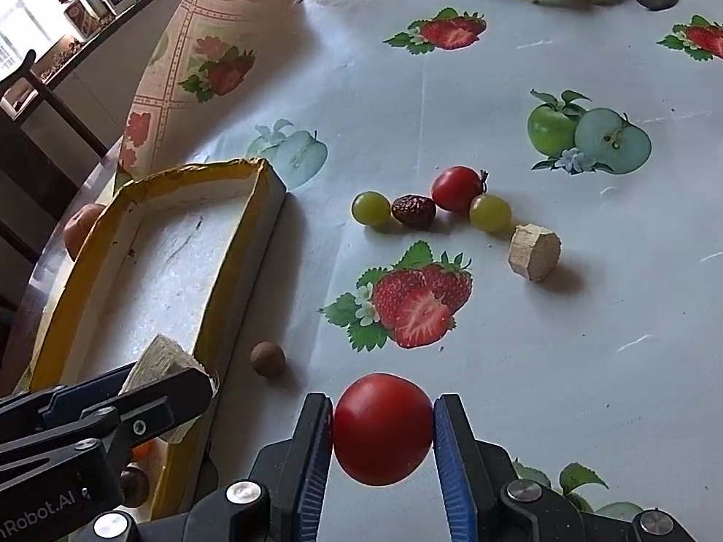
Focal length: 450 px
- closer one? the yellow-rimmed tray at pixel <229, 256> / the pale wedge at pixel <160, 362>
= pale wedge
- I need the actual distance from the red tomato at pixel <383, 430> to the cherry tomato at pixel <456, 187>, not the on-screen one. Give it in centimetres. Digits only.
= 19.4
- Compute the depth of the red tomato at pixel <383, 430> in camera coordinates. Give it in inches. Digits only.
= 4.6
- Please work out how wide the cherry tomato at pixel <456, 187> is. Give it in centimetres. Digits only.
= 3.1
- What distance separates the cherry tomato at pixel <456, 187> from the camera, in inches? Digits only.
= 10.8
